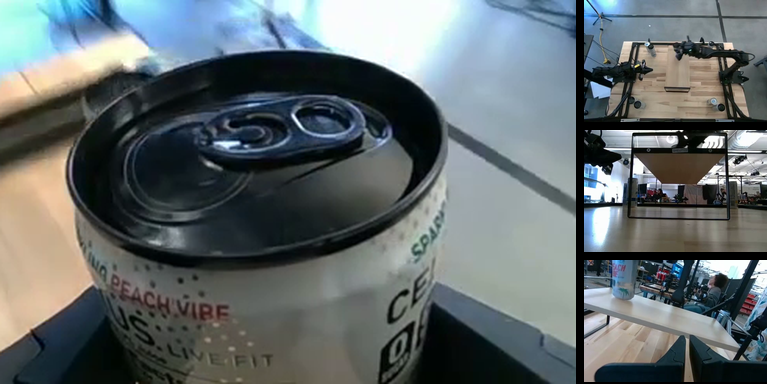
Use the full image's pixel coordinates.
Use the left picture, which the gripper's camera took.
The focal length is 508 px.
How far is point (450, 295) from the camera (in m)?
0.090
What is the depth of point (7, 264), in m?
0.441
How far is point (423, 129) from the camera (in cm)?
7.4
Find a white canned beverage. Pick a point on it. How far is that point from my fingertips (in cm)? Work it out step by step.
Where the fingertips would meet: at (282, 289), depth ≈ 10.9 cm
White canned beverage: at (255, 235), depth ≈ 6.4 cm
Forward = object depth − fingertip depth = 6.4 − 10.9 = -4.5 cm
Right of the fingertips ≈ -0.8 cm
Down from the fingertips ≈ -1.5 cm
Distance = √(forward² + right² + down²) = √((-4.5)² + (-0.8)² + (-1.5)²) = 4.8 cm
